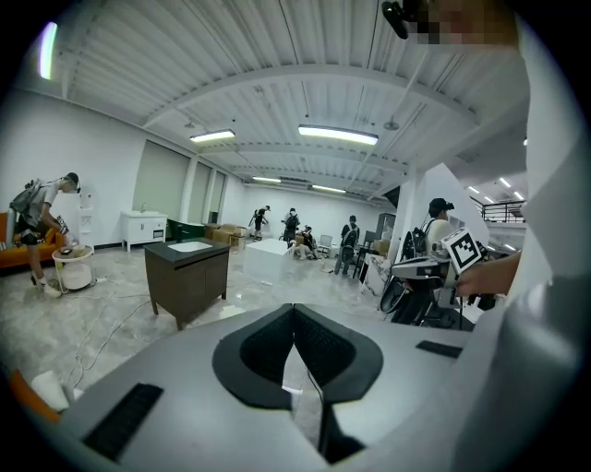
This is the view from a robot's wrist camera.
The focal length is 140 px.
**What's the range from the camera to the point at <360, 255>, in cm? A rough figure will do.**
362 centimetres

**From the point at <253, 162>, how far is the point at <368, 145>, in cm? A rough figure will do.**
353 centimetres

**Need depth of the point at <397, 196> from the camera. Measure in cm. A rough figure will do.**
362 centimetres

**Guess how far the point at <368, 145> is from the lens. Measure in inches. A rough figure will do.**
86 inches

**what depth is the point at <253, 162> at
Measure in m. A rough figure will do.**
4.26 metres

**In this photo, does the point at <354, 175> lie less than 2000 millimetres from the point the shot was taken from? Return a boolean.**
false

